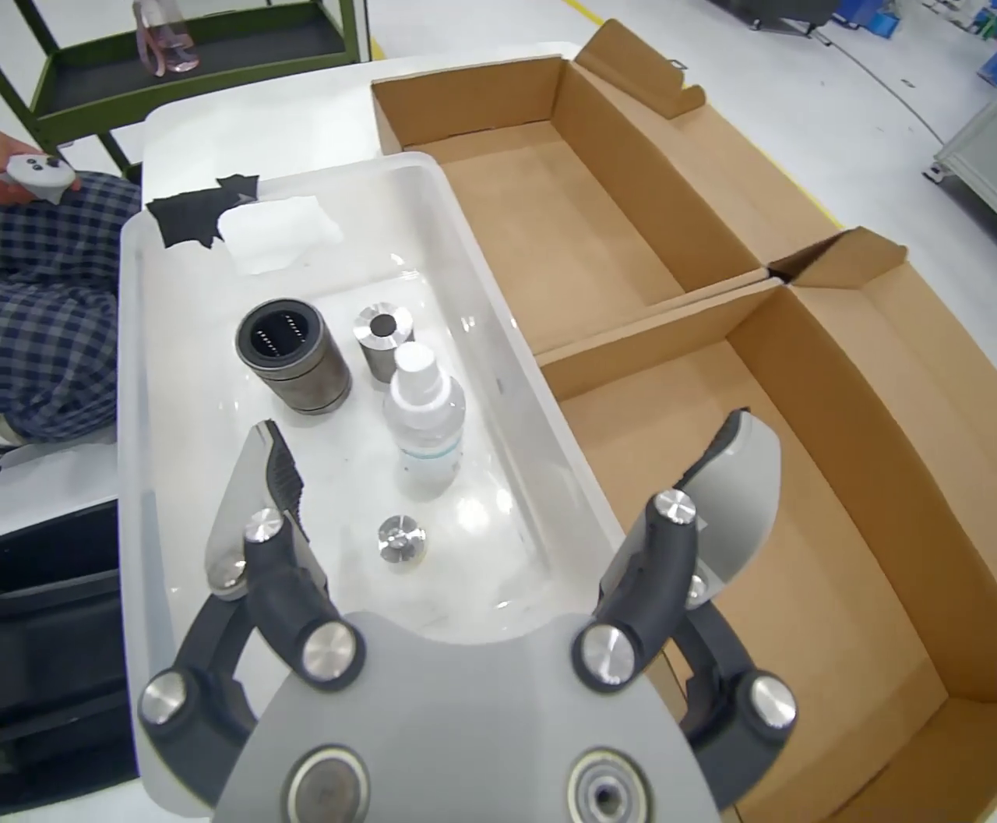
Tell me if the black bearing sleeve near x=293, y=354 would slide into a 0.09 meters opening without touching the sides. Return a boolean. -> True
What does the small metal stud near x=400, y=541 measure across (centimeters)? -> 2.4 centimeters
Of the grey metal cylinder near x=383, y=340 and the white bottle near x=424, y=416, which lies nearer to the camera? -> The white bottle
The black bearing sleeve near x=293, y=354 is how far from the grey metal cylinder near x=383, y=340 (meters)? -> 0.053 meters
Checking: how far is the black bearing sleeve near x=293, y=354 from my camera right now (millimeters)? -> 214 millimeters
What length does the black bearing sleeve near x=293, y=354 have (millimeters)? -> 80 millimeters
